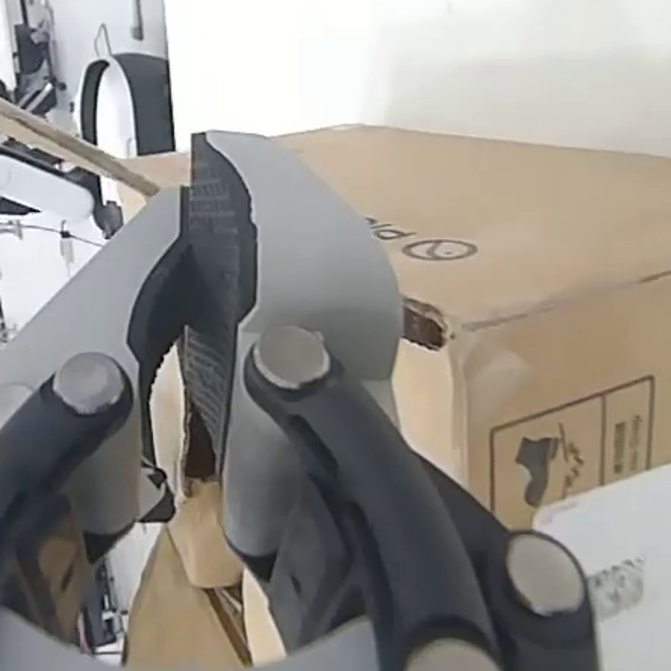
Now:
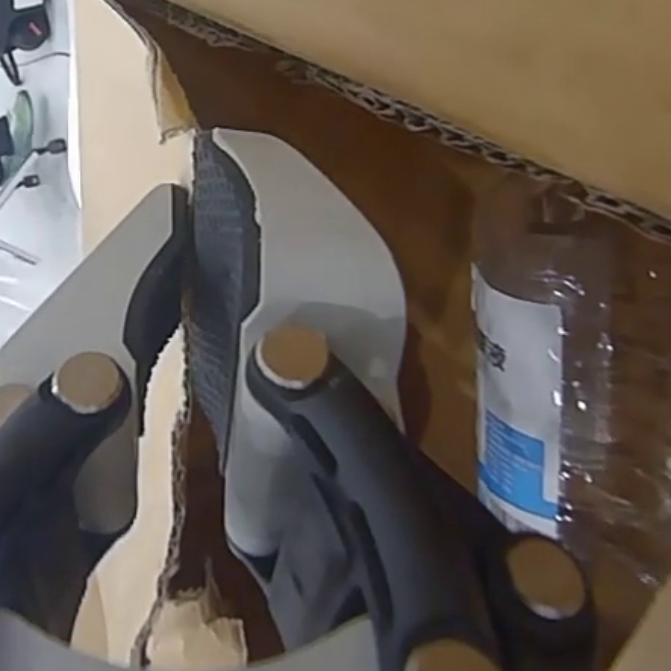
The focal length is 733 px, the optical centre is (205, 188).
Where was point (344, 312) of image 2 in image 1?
moved
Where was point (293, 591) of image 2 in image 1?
on the gripper
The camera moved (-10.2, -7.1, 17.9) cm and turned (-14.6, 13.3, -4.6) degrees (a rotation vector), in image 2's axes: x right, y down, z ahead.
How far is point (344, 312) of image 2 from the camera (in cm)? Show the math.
Same point in image 1: it moved, so can't triangulate
Depth by eye ≈ 9.3 cm
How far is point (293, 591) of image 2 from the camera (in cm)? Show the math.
Same point in image 1: it moves with the camera, so can't triangulate
Depth by eye ≈ 8.6 cm
